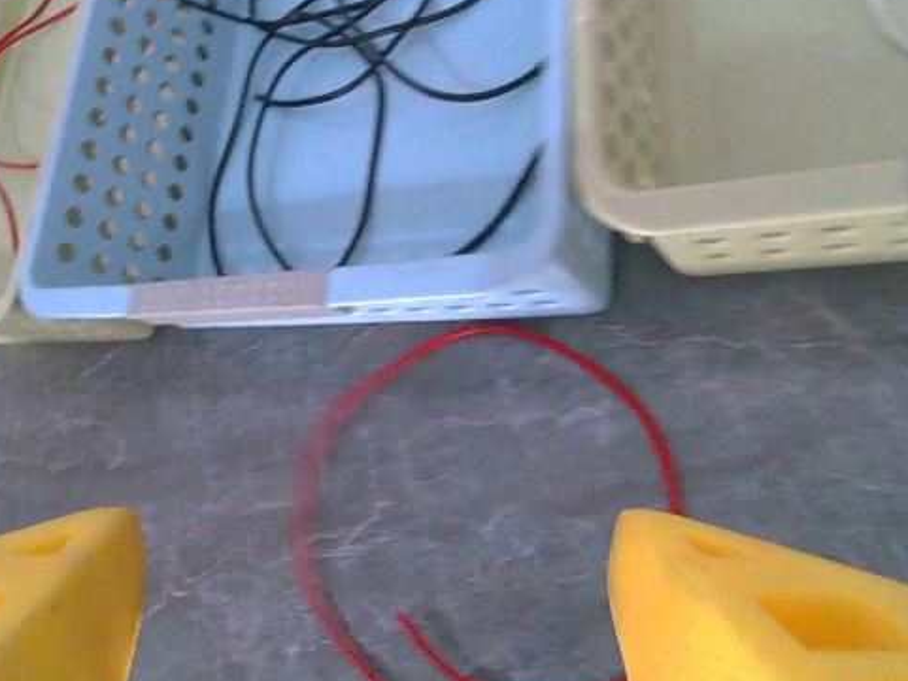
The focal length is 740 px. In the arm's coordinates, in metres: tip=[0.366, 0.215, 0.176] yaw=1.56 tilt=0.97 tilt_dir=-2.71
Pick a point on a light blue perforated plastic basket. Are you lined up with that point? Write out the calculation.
Light blue perforated plastic basket: pixel (140, 104)
Going straight down, the gripper lands at: (658, 555)
Gap right in the image: about -0.183 m
Gap up in the image: about 0.187 m
Image right, in the arm's axes = (cos(yaw), sin(yaw)) = (cos(1.56), sin(1.56)) = (0.011, 1.000)
Image up, in the arm's axes = (-sin(yaw), cos(yaw)) = (-1.000, 0.011)
Move = gap right * image right + gap up * image up = -0.183 * (0.011, 1.000) + 0.187 * (-1.000, 0.011) = (-0.189, -0.181) m
Goal = tip + move = (0.366, 0.215) + (-0.189, -0.181) = (0.177, 0.034) m
Length of the move = sqrt((-0.189)^2 + (-0.181)^2) = 0.262 m
Lined up (within 0.02 m)? 0.262 >= 0.02, so no
